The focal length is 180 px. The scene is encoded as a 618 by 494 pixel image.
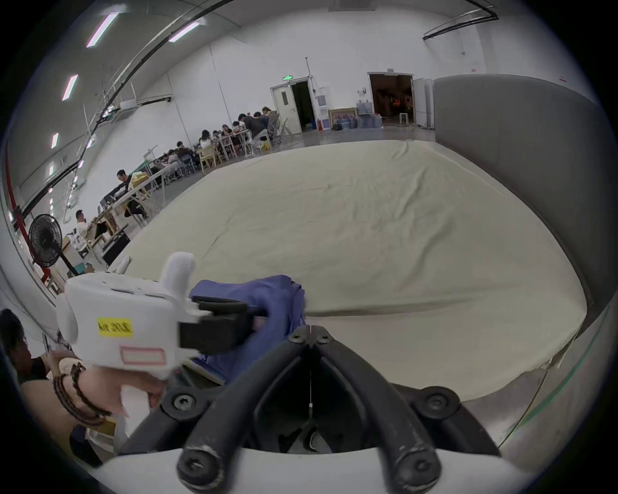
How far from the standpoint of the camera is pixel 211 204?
0.77m

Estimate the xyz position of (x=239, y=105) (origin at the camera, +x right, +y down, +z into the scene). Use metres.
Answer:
(-2.670, -5.413, 5.319)

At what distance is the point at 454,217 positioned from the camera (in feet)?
1.24

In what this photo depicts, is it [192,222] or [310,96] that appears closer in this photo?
[192,222]

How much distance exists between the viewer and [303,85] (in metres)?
4.84

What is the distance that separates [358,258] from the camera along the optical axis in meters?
0.35

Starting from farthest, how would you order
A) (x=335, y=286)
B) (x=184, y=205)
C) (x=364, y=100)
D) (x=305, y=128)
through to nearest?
(x=305, y=128), (x=364, y=100), (x=184, y=205), (x=335, y=286)

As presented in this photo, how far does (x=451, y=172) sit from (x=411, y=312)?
698 millimetres

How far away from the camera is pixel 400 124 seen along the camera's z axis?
5.24 metres

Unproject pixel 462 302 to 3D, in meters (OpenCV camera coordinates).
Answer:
(0.256, 0.093, 0.225)

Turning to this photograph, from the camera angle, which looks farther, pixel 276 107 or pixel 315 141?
pixel 276 107

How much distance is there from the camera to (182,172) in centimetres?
508.0

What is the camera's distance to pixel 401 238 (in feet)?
1.20

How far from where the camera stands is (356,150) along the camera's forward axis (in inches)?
38.64

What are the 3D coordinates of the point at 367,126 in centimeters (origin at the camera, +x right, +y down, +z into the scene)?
(191.6, -393.8, 496.6)

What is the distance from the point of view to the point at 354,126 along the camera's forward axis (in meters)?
5.15

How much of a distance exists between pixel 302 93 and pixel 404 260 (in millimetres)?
7291

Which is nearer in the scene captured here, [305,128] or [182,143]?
[182,143]

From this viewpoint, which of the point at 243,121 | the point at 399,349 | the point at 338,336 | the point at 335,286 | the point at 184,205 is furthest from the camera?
the point at 243,121

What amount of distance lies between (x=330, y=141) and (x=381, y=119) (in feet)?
7.84

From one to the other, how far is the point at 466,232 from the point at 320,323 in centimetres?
39.7

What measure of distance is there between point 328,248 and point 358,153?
2.513 feet

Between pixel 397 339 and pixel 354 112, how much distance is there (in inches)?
266.81
